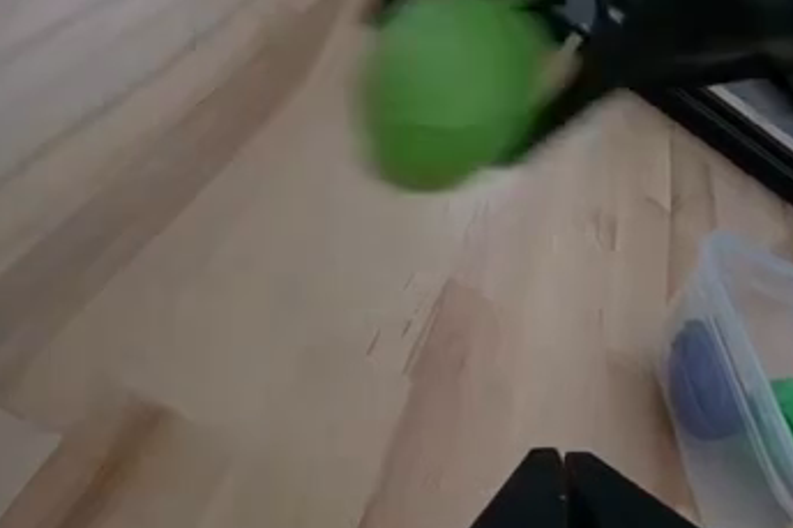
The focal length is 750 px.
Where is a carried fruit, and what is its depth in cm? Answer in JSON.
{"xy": [448, 84], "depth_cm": 18.1}
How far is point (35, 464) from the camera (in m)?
0.209
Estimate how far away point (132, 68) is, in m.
0.330
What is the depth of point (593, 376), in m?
0.377
